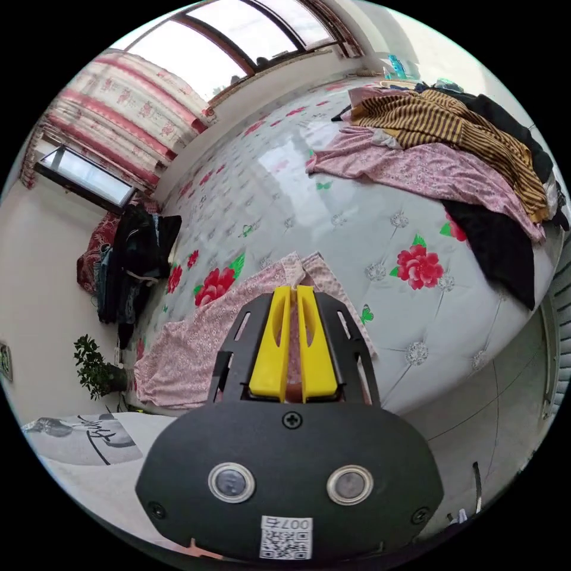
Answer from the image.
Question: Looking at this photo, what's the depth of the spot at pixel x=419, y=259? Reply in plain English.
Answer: I'd estimate 9.3 in.

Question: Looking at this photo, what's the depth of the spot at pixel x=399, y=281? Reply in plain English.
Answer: I'd estimate 9.7 in.

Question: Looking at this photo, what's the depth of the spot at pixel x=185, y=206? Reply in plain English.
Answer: I'd estimate 39.7 in.

